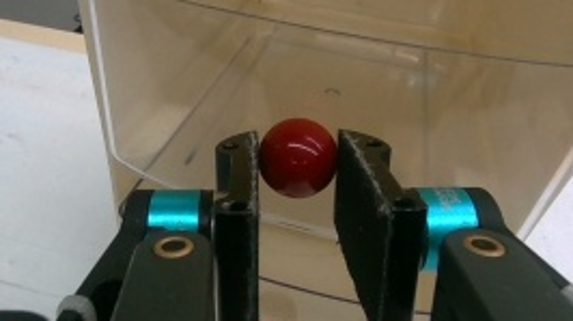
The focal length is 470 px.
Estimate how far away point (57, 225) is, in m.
0.26
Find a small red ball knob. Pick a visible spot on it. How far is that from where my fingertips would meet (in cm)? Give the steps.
Where the fingertips would meet: pixel (286, 182), depth ≈ 11.2 cm
Small red ball knob: pixel (298, 149), depth ≈ 11.7 cm
Ahead = object depth - fingertip depth = 11.7 - 11.2 = 0.5 cm
Right of the fingertips ≈ 0.3 cm
Down from the fingertips ≈ -0.8 cm
Total distance = √(ahead² + right² + down²) = √(0.5² + 0.3² + (-0.8)²) = 1.0 cm
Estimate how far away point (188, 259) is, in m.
0.07
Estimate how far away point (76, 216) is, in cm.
26.5
